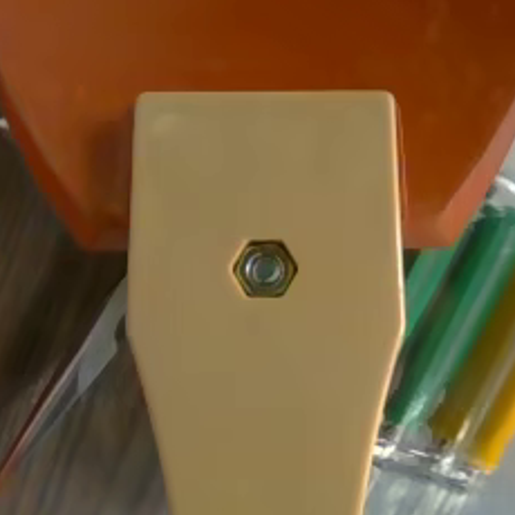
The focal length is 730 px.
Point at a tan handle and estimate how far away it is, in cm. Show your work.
Pixel: (263, 166)
Endpoints: (148, 401), (381, 401)
Size in the image = 381 − 148 = 233 px
Physical size ≈ 2.7 cm
Distance = focal length × physical size / size in the image = 730 × 2.7 / 233 = 8.5 cm
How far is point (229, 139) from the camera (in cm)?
8.4
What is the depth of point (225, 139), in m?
0.084
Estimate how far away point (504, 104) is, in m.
0.095
